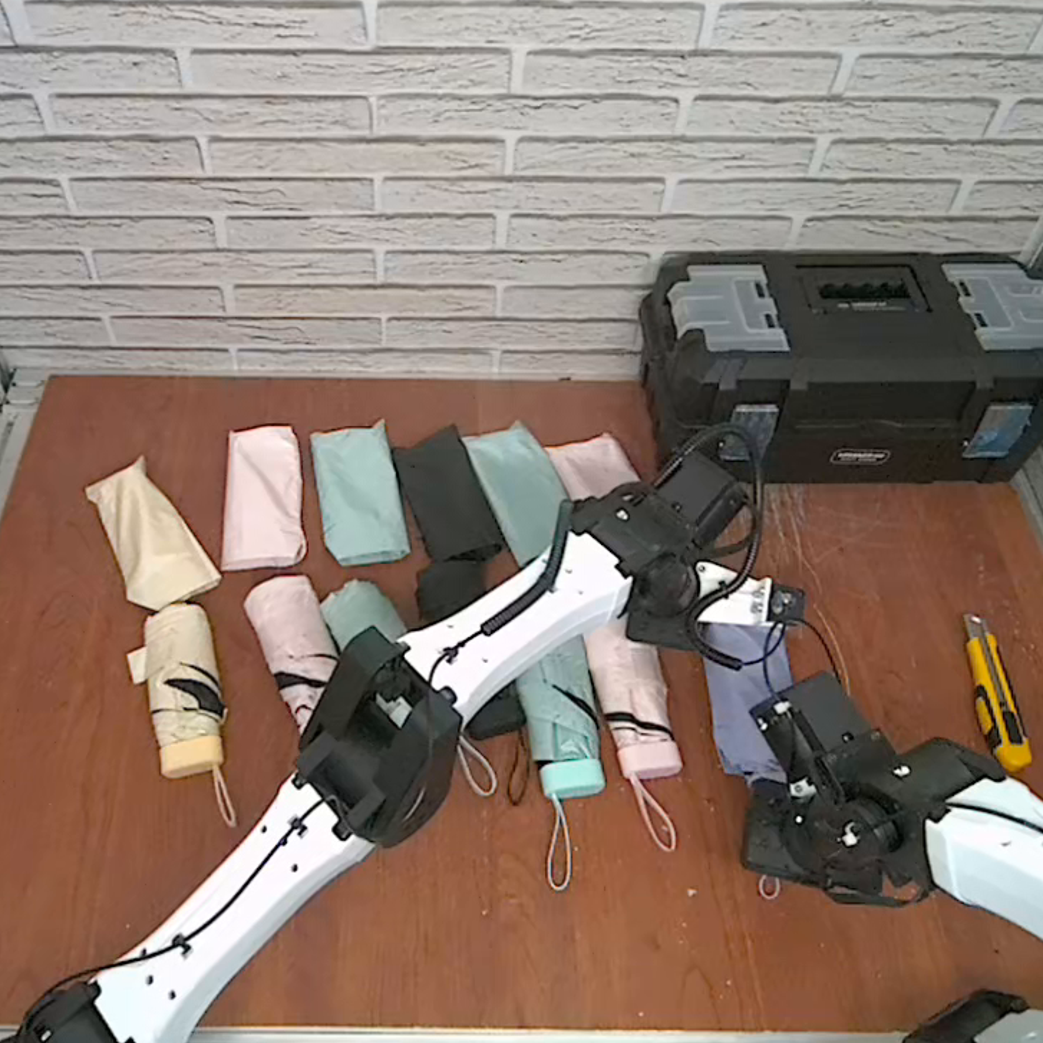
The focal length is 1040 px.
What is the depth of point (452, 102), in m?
1.008
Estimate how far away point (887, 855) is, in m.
0.621
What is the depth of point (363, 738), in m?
0.693
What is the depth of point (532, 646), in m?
0.712
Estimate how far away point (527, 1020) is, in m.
0.803
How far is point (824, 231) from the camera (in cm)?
113.0
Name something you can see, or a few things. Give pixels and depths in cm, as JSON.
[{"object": "beige folded umbrella", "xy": [175, 664], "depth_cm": 94.7}, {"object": "mint green sleeved umbrella", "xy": [356, 485], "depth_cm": 111.7}, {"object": "black umbrella sleeve", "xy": [448, 507], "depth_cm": 109.8}, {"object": "beige umbrella sleeve", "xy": [158, 557], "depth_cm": 104.0}, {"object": "yellow utility knife", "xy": [994, 700], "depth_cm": 95.6}, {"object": "black plastic toolbox", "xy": [916, 366], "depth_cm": 102.0}]
